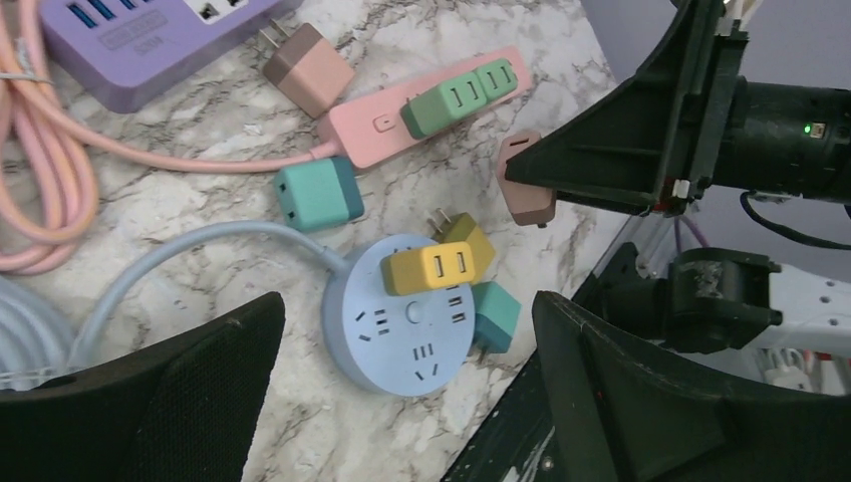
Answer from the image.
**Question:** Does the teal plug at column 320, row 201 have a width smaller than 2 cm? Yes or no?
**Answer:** No

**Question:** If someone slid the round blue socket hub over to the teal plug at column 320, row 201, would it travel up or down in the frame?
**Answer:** up

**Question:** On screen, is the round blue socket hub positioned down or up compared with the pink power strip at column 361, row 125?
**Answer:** down

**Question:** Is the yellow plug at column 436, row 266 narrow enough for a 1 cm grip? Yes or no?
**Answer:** No

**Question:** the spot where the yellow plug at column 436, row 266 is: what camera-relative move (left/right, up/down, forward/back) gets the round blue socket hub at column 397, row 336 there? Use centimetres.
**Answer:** 2.4 to the right, 4.7 up and 2.7 back

